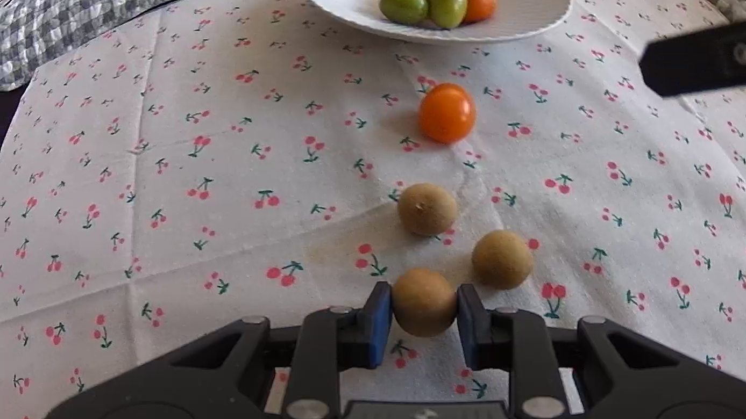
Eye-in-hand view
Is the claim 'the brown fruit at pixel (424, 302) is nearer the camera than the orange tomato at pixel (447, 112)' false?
no
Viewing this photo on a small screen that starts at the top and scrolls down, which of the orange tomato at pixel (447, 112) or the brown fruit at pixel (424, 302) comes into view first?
the orange tomato
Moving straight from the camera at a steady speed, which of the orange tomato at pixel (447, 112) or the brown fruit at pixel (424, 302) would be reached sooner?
the brown fruit
